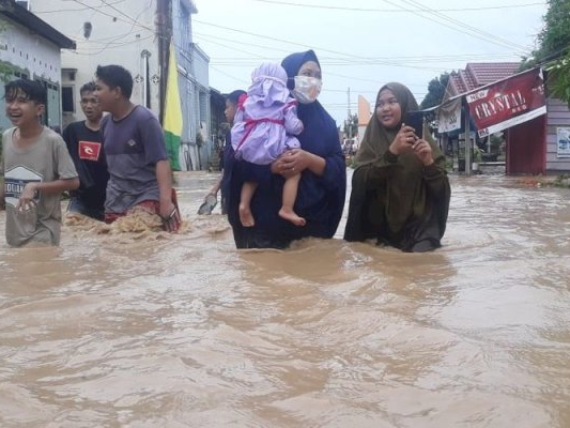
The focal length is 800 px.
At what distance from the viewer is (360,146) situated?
17.7ft

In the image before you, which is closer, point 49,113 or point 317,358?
point 317,358

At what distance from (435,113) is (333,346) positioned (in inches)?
1032

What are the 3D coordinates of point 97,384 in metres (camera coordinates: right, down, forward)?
(-0.58, 0.53, 2.49)

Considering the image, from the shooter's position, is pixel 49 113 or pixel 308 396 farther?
pixel 49 113

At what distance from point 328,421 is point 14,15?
17405 mm

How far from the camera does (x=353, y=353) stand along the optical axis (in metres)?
2.81

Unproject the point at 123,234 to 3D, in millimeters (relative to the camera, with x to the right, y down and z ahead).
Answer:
(-1111, 144, 5500)

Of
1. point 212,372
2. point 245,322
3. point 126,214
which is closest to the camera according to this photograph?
point 212,372

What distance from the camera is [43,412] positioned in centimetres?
227

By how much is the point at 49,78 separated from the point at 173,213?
17.3 meters

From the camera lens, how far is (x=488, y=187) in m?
16.9

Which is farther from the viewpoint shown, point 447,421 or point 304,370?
point 304,370

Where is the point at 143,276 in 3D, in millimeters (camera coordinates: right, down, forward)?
(-795, 352, 4498)

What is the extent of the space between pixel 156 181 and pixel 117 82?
2.40 ft

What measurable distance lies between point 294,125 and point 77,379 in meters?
2.65

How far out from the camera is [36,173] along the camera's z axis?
5.08 metres

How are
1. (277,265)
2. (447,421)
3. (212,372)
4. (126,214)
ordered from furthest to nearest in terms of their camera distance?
(126,214) → (277,265) → (212,372) → (447,421)

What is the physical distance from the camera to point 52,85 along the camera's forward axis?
71.7 ft

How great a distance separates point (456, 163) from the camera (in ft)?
96.0

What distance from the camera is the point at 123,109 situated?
18.3 feet

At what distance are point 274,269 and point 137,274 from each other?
2.58 ft

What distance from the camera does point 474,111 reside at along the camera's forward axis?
2268cm
